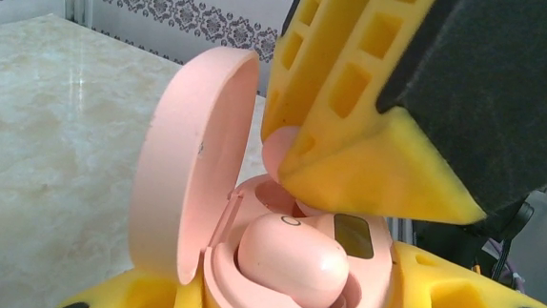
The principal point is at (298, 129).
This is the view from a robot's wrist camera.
<question>How is the seated pink earbud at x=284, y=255 positioned relative to the camera? Give its x, y, z in metres, where the axes are x right, y down, z forward.</question>
<answer>[-0.003, 0.022, 0.067]</answer>
<question>Identify the lid and give its position relative to the camera as x, y, z in metres, using the axes x right, y down, z forward.</question>
<answer>[-0.015, 0.003, 0.053]</answer>
